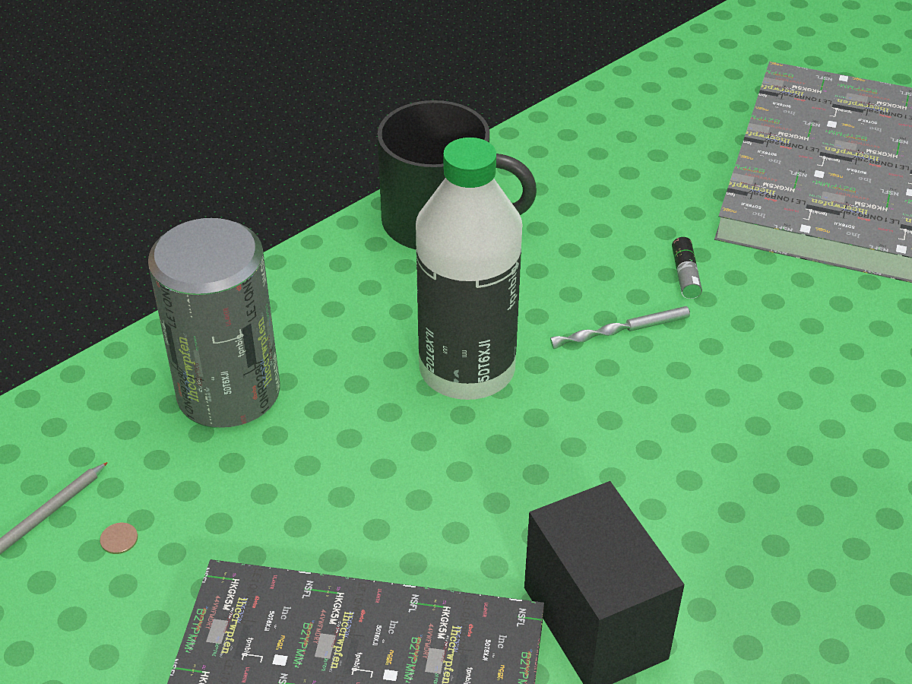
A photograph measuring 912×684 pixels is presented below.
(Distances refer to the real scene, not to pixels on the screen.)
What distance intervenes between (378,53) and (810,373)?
1885mm

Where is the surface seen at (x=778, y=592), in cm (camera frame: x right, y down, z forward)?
(18.2, 14.1, 76.2)

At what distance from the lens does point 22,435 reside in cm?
84.3

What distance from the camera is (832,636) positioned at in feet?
2.432

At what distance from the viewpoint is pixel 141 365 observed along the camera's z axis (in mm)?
887

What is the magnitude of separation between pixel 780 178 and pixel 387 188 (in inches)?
11.42

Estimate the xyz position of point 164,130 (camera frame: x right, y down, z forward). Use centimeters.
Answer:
(-52.8, -38.4, 245.4)

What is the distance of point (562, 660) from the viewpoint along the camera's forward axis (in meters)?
0.730

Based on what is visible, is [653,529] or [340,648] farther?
[653,529]

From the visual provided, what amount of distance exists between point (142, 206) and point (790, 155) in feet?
4.947

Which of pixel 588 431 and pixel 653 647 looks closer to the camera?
pixel 653 647

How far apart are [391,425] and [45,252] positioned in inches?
59.65

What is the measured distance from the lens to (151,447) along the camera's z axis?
83.7 cm

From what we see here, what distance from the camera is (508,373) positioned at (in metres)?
0.869

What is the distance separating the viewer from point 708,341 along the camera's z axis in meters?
0.904

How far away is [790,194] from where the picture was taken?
0.980 meters

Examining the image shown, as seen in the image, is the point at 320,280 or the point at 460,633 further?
the point at 320,280
